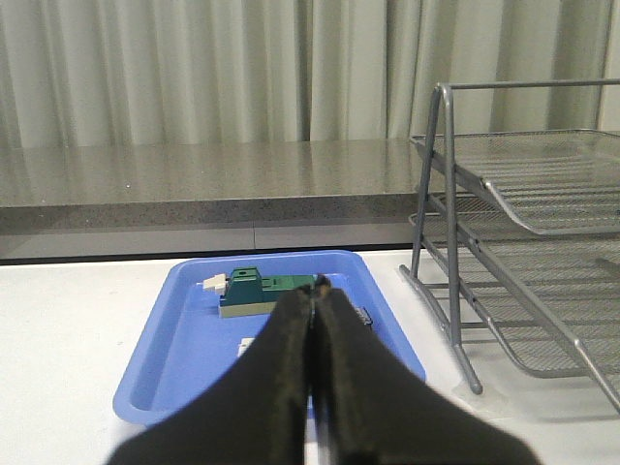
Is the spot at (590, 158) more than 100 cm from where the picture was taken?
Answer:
No.
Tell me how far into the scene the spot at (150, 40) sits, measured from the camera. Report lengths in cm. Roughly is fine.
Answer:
123 cm.
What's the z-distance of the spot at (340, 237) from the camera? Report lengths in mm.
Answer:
Estimated at 769 mm.
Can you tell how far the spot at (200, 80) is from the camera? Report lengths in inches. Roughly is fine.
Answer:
It's about 49 in away.
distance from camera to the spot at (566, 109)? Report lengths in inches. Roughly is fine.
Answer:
Close to 51 in.
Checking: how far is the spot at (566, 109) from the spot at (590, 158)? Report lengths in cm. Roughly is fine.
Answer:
The distance is about 79 cm.
